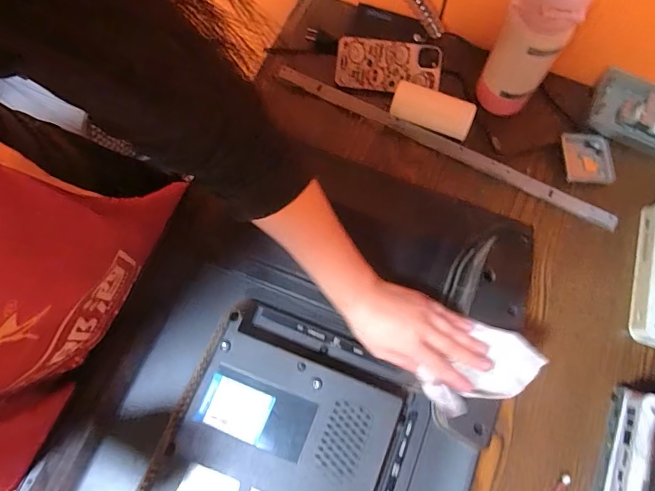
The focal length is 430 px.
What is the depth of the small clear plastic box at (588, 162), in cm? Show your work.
Edge pixels: (562, 159), (612, 159)
Actual span parallel to the image plane ≈ 6.7 cm
Apparent span = 612 - 562 = 50 px
Depth = focal length × actual span / apparent span = 430 × 6.7 / 50 = 57.6 cm
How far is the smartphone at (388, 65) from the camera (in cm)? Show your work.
Edge pixels: (335, 61), (440, 72)
Actual span parallel to the image plane ≈ 14.9 cm
Apparent span = √((440 - 335)² + (72 - 61)²) = 106 px
Depth = focal length × actual span / apparent span = 430 × 14.9 / 106 = 60.4 cm
